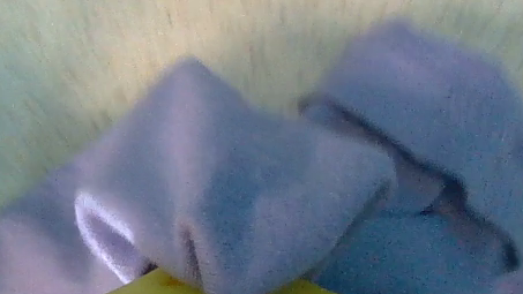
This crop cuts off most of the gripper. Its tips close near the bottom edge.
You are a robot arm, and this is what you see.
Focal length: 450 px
**What distance along the pointing axis separates the jaws from the cloth located at column 403, row 195, in inches?**
Around 2.0 inches

**How far left or right of the fingertips is the cloth located at column 403, row 195, in inches?**
2.3 inches to the right

